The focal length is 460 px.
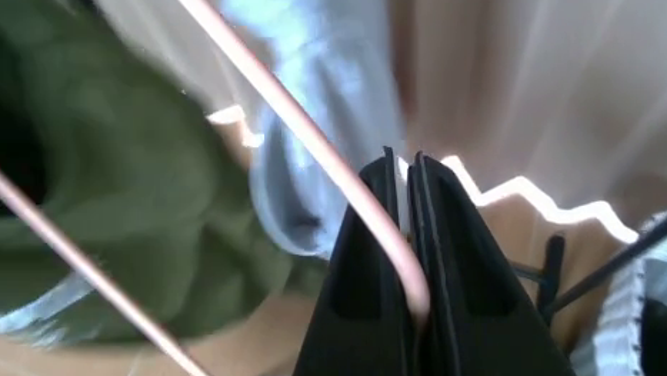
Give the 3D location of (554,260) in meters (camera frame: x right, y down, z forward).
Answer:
(0.517, 0.170, 1.052)

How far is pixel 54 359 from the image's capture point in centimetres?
118.3

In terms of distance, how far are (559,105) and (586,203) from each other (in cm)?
37.0

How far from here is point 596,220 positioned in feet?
3.55

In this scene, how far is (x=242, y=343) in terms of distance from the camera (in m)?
1.14

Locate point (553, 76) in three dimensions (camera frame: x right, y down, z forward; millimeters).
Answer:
(378, -192, 777)

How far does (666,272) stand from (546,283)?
0.29 meters

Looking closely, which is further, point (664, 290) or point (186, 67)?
point (186, 67)

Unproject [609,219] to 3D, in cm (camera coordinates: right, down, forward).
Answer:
(65.7, 7.5, 106.5)

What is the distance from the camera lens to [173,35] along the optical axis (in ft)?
3.23

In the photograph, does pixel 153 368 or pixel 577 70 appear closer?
pixel 577 70

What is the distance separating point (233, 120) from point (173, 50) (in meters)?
0.30

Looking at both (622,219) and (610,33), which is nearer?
(610,33)

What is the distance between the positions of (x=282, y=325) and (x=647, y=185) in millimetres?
882

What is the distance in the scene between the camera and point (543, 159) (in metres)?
1.00

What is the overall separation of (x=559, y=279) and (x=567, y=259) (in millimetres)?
59

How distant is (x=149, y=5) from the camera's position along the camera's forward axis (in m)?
0.91

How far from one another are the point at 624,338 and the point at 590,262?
0.51m

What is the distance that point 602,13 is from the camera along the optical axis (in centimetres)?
63.7

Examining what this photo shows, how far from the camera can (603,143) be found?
0.88 meters

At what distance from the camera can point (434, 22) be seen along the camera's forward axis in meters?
0.74
